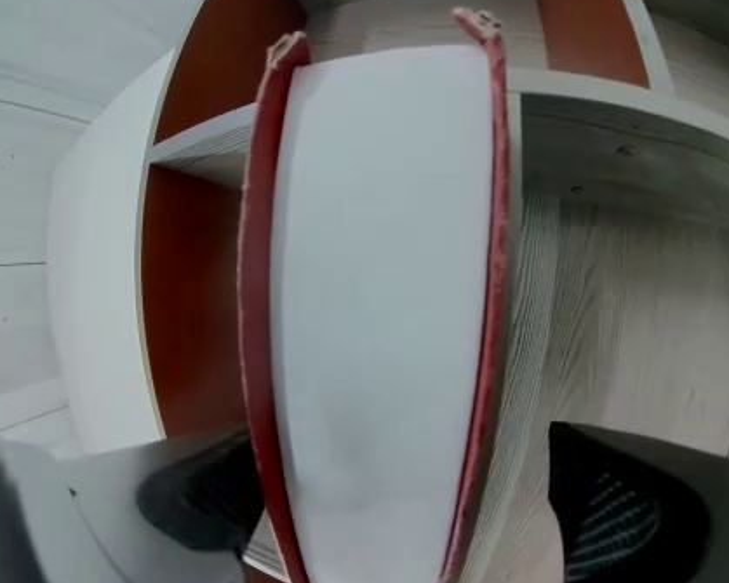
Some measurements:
Q1. Using depth, how far is the point at 648,317 from the point at 641,244?
1) 4.0 cm
2) 2.4 cm
3) 6.4 cm
A1. 3

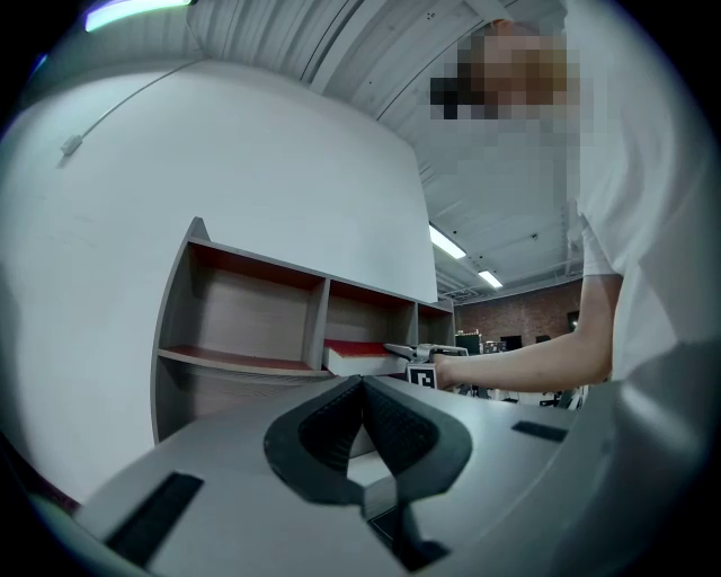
Q2. Using depth, how far is the point at 500,309 from the point at 252,147?
1) 184.4 cm
2) 316.3 cm
3) 542.4 cm
4) 107.5 cm
A2. 3

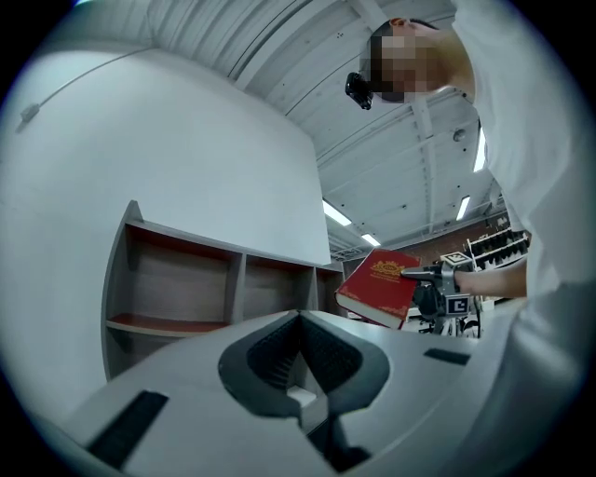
Q3. Using depth, how far is the point at 274,293 from the point at 372,288?
1) 177.3 cm
2) 82.9 cm
3) 38.8 cm
4) 379.0 cm
A3. 3

